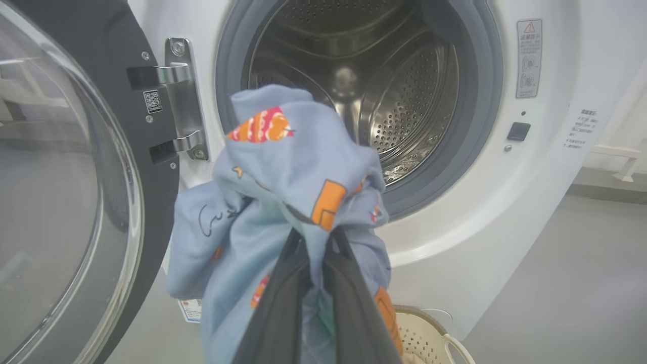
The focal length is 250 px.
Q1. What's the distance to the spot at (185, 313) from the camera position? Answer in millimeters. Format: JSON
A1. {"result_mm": 494}

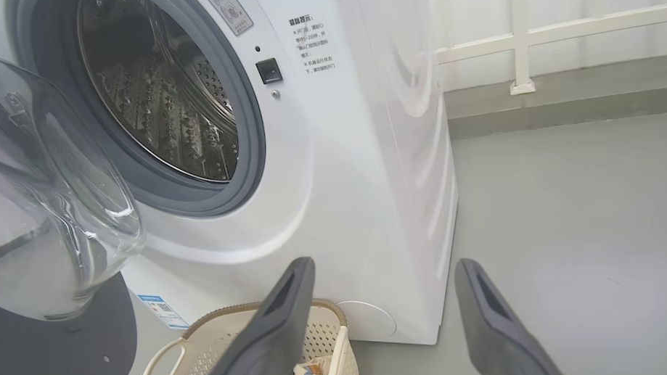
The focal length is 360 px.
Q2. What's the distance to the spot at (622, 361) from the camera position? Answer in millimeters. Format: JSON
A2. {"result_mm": 421}

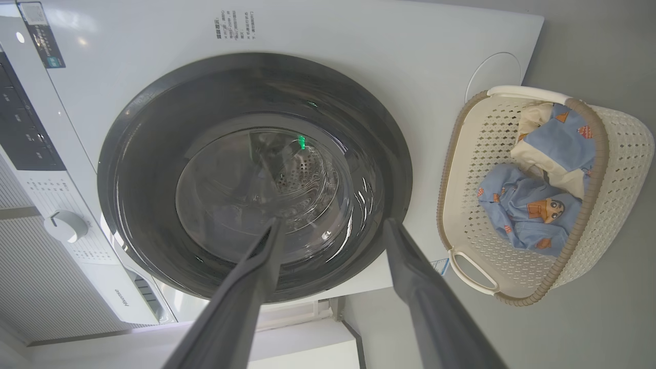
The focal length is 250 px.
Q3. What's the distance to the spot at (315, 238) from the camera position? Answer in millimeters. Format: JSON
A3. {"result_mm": 533}

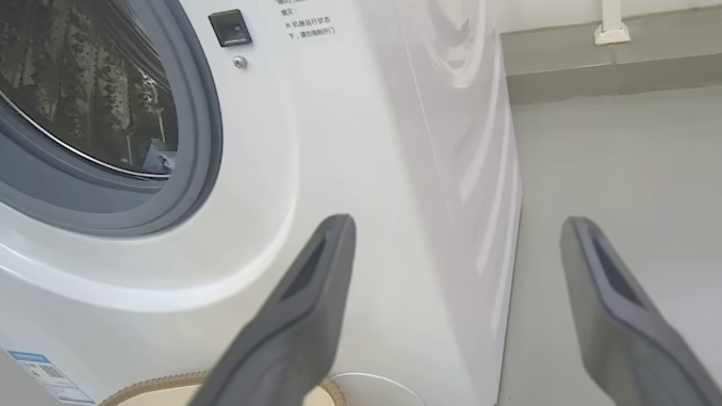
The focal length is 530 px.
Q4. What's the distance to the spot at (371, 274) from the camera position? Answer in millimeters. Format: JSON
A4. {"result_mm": 413}

